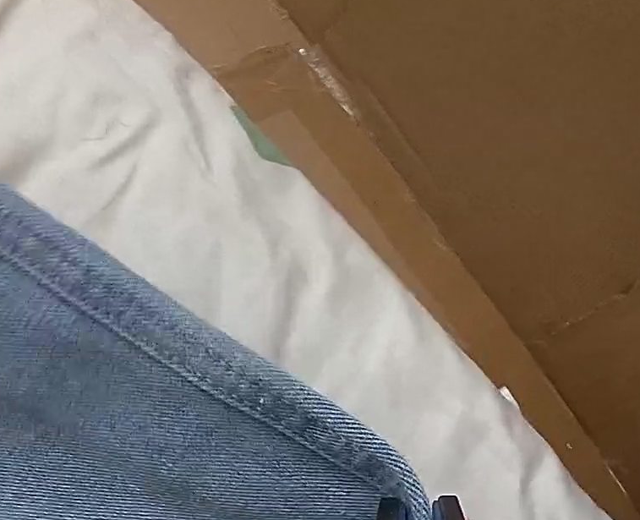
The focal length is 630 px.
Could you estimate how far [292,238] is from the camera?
281 millimetres

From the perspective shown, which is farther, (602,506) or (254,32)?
(254,32)

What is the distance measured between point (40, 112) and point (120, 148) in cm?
4.3

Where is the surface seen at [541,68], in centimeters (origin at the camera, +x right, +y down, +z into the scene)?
(9.4, -8.8, 26.1)

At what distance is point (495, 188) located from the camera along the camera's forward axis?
0.998ft

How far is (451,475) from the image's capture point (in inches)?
10.19

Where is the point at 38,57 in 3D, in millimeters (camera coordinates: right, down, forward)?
(-135, -99, 268)

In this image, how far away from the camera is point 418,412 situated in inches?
10.53

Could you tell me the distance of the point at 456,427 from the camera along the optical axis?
270mm

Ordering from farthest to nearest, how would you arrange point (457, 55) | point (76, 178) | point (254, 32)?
point (254, 32) > point (457, 55) > point (76, 178)

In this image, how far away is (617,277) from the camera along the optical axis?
26.4cm

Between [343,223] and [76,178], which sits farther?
[343,223]

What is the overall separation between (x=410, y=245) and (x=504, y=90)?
0.306 ft

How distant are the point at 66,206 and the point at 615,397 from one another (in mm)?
271

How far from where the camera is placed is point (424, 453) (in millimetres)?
259

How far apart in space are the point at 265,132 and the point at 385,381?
0.465ft

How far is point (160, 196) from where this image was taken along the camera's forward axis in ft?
0.870

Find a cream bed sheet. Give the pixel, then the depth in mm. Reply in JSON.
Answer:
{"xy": [108, 111], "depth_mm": 272}
